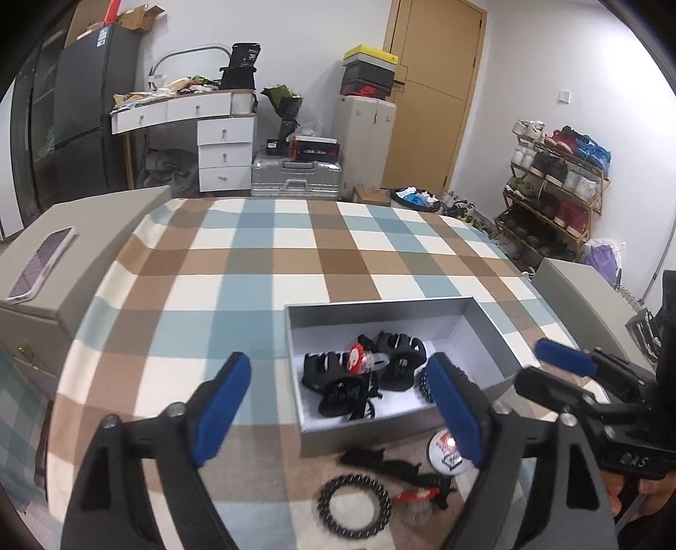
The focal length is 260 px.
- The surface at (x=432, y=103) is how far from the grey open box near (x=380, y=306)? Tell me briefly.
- It comes to 89.6 in.
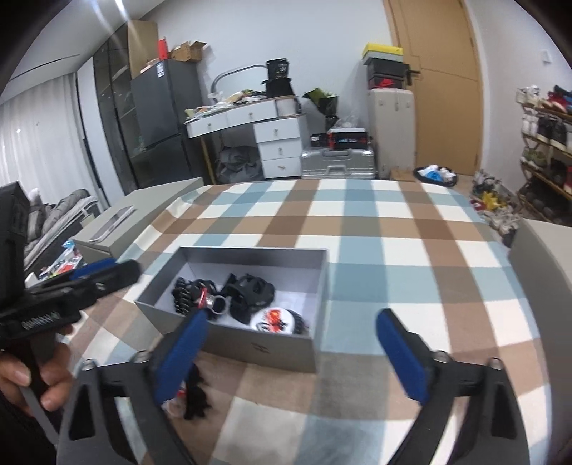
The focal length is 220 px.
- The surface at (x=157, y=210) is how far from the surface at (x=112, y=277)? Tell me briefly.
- It comes to 16.6 in.
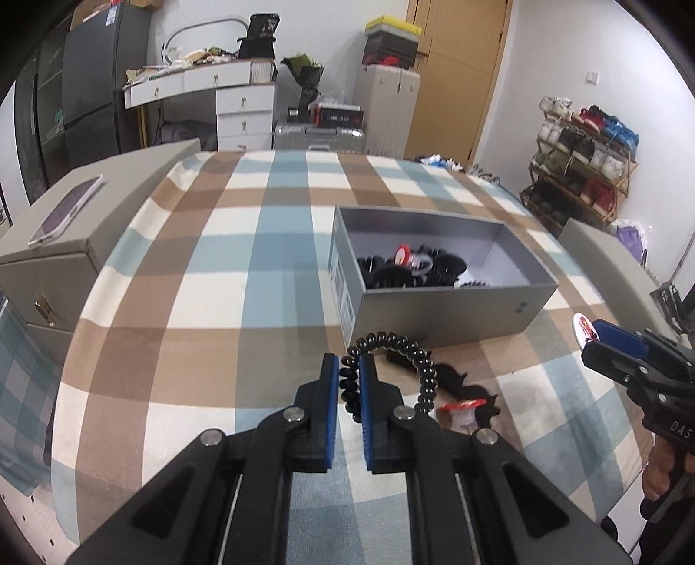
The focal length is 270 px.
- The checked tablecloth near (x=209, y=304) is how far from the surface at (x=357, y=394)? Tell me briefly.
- It comes to 5.8 in.
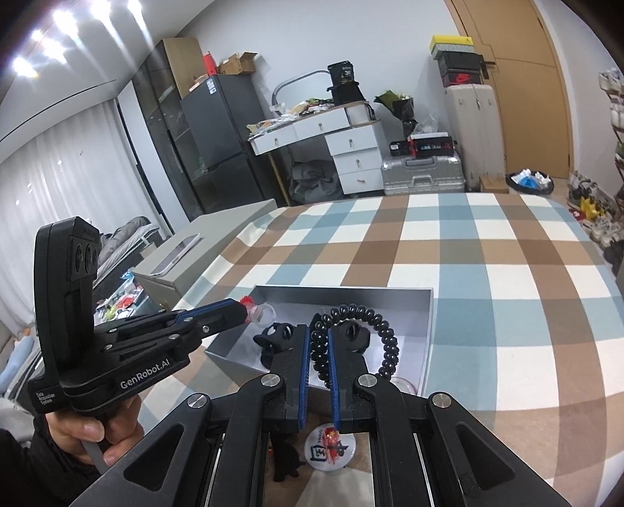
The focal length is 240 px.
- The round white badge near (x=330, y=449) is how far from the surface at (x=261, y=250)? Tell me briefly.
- It comes to 16.1 in.
